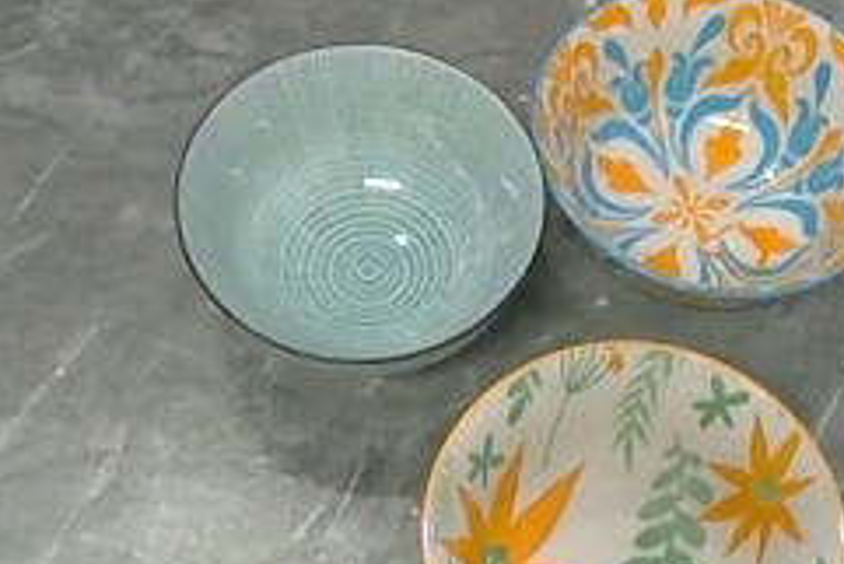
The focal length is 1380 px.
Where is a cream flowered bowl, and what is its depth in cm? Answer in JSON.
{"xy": [632, 523], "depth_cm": 43.2}
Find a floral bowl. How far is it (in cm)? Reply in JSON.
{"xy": [719, 138], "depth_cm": 48.6}
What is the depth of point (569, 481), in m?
0.432
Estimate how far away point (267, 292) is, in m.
0.435
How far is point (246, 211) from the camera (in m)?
0.435
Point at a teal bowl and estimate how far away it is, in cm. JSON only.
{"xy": [358, 190], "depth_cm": 44.5}
